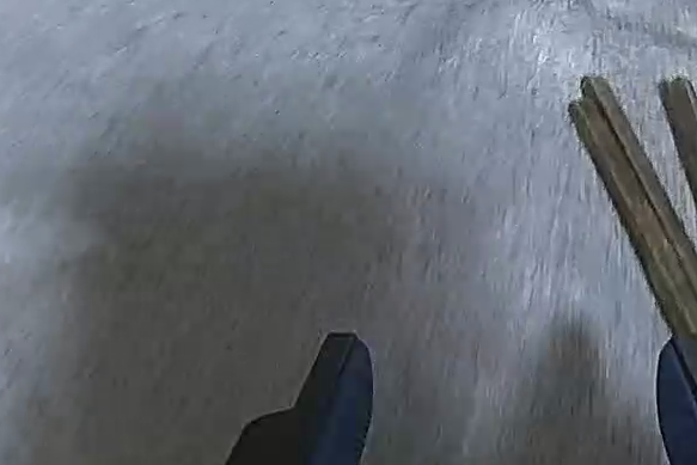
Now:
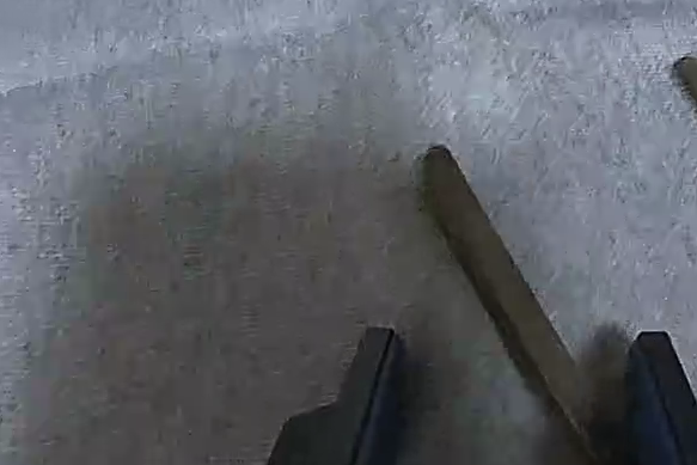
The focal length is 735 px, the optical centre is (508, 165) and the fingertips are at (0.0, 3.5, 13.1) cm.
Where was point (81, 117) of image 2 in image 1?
out of view
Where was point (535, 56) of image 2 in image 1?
[614, 50]
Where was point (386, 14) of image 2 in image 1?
out of view
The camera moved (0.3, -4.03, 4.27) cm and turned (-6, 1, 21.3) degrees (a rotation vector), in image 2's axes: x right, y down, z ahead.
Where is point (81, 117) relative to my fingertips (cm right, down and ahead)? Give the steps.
In image 1: out of view, so can't triangulate
Estimated depth ≈ 14.8 cm
Right of the camera ≈ -9.8 cm
Down from the camera ≈ -1.1 cm
Offset = (right, down, depth) - fingertips = (-9.8, -1.1, 14.8) - (0.0, 3.5, 13.1) = (-9.8, -4.6, 1.7) cm
If I closed now, would that point be between the fingertips? no
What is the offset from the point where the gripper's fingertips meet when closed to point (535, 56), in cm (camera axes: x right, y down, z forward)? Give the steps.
In image 1: (614, 50)
Lens distortion: small
Without the rotation = (614, 50) rotated by (6, -1, -21.3) degrees = (539, -58)
Shift in y = -58 - 56 = -114 px
Pixels from centre = -58 - 165 = -223 px
Depth = (focal length · move down - pixels from centre · move ahead) / shift = (735 · (-4.03) - (-223) · 4.27) / (-114) = (-2962.05 - (-952.21)) / (-114) = -2009.84 / (-114) = 17.6 cm
Right of the camera = (x - centre x) · depth / focal length = (535 - 508) · 17.6 / 735 = 0.6 cm
Down from the camera = (y - centre y) · depth / focal length = (56 - 165) · 17.6 / 735 = -2.6 cm
Offset = (right, down, depth) - fingertips = (0.6, -2.6, 17.6) - (0.0, 3.5, 13.1) = (0.6, -6.1, 4.5) cm
If I closed now, would that point be between the fingertips? no
